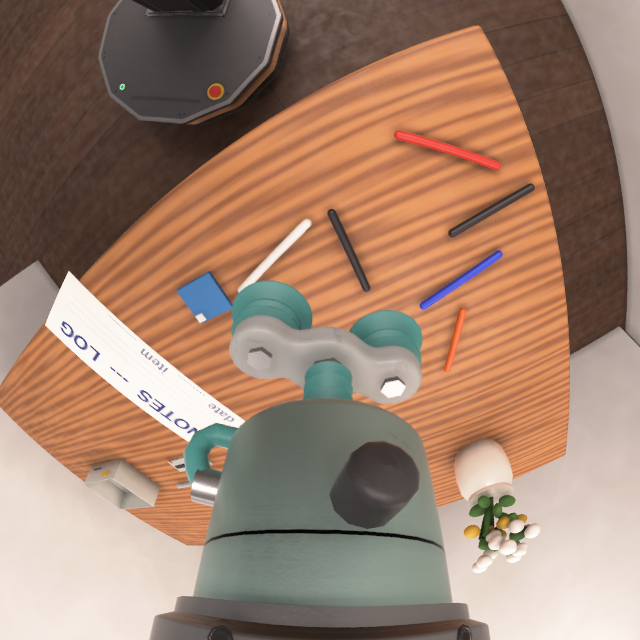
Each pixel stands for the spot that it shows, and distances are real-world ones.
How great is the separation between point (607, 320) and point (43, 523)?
2818mm

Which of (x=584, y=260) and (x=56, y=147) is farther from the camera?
(x=584, y=260)

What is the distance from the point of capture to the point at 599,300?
4.141ft

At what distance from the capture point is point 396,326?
0.416 ft

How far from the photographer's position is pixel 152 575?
3.501 feet

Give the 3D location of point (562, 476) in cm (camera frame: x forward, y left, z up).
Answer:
(104.1, -105.0, -67.8)

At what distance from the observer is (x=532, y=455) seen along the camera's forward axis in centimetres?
71.3

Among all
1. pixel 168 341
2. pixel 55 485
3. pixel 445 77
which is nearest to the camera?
pixel 445 77

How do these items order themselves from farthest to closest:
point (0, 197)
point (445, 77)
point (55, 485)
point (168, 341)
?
point (0, 197) > point (55, 485) > point (168, 341) > point (445, 77)

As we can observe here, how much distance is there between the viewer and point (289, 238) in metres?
0.419

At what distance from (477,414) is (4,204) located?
7.030 feet

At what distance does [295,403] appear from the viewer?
2.66 inches

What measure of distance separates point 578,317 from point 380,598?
1.839 m

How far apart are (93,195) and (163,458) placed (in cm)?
108.4

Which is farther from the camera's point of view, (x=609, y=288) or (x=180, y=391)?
(x=609, y=288)

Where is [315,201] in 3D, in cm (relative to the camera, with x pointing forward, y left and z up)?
(40.2, 0.6, 15.1)

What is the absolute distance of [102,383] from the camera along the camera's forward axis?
23.77 inches

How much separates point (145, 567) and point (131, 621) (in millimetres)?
292

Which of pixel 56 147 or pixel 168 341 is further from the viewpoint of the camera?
pixel 56 147

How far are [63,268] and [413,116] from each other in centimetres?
165.3

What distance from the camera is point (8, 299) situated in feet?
3.338

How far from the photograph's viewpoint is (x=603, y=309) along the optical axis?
128.8 cm

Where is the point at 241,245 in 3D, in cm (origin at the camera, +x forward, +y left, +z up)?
(43.7, 10.8, 10.3)
